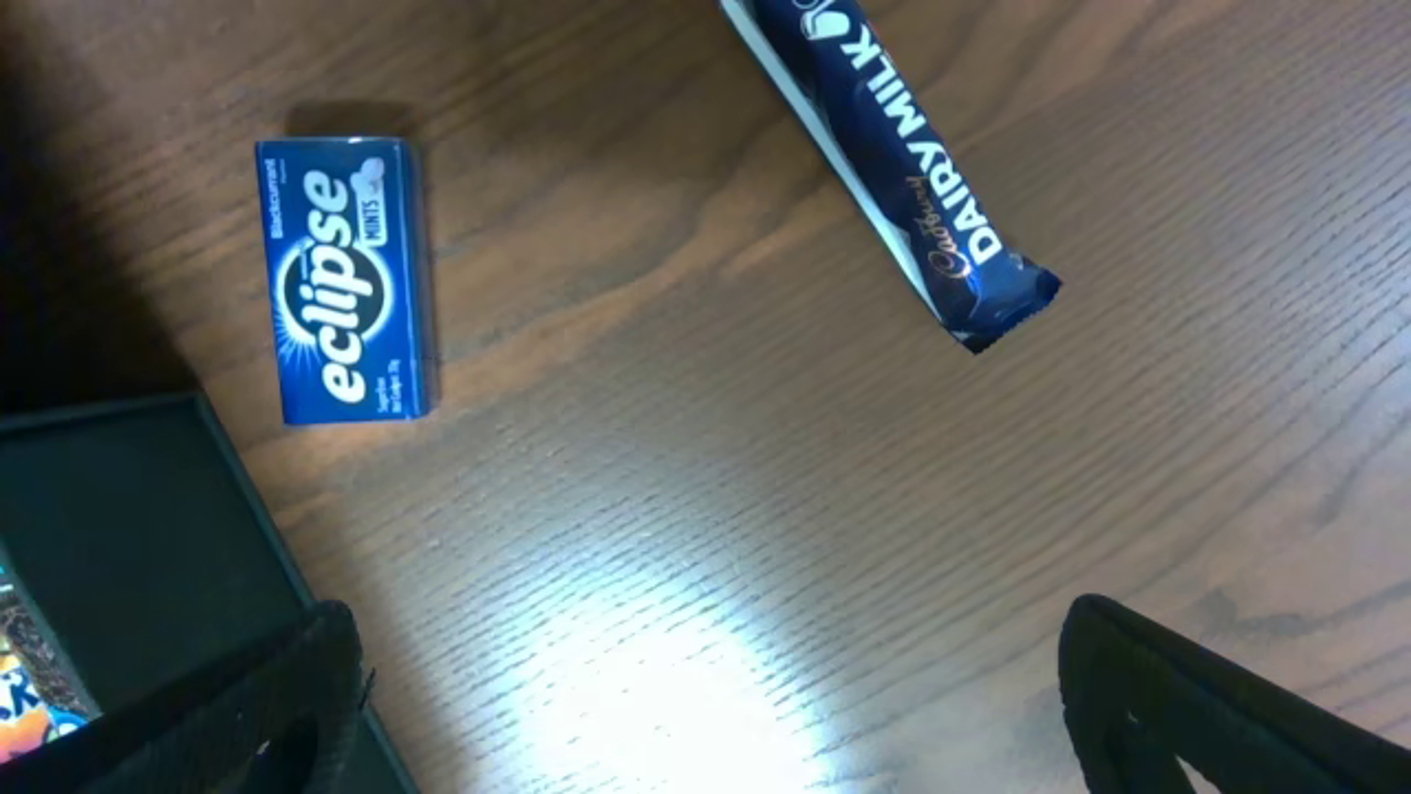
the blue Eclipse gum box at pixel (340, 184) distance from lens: 19 centimeters
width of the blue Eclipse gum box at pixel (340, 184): 4 centimeters
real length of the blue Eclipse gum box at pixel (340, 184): 8 centimeters
